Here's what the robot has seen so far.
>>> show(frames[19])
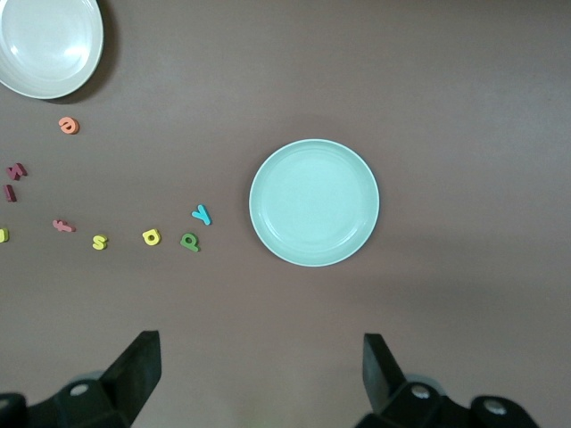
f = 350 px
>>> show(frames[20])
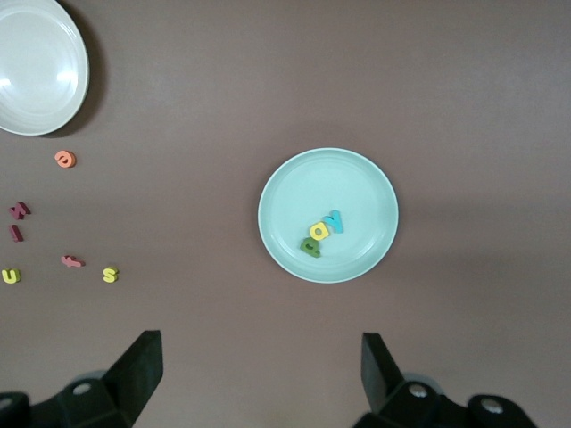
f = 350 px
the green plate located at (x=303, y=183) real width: 199 mm
